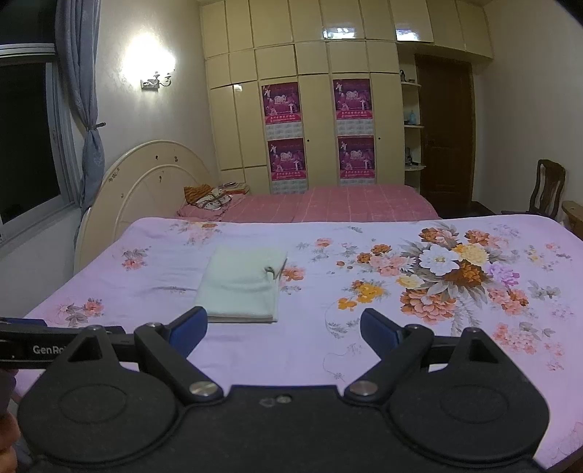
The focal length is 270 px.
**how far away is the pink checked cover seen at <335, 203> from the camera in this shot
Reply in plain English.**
The pink checked cover seen at <335, 203> sits 1.93m from the camera.

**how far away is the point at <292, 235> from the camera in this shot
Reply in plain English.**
The point at <292, 235> sits 0.89m from the camera.

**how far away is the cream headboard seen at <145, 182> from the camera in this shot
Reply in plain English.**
The cream headboard seen at <145, 182> sits 1.68m from the camera.

